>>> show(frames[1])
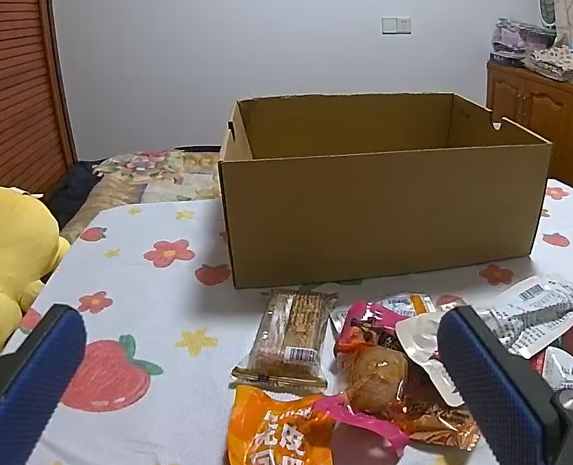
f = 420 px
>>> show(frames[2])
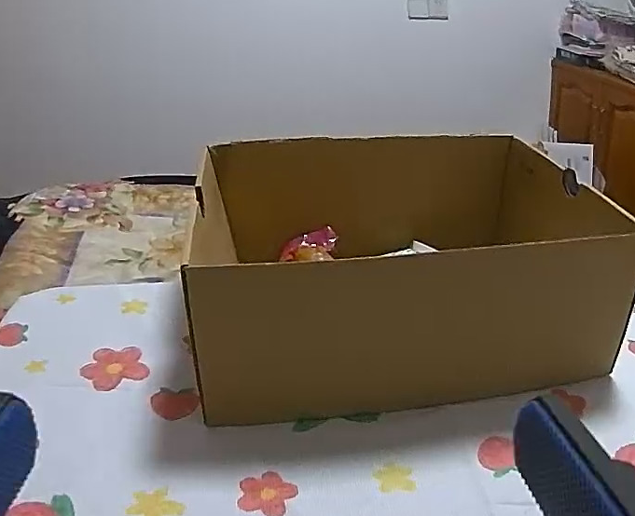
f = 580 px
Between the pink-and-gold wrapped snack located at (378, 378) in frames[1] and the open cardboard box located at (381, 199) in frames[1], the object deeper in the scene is the open cardboard box.
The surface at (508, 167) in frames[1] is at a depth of 33.3 cm.
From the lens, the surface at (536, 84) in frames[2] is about 227.3 cm away.
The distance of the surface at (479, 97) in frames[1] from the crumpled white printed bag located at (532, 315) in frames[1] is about 234.3 cm.
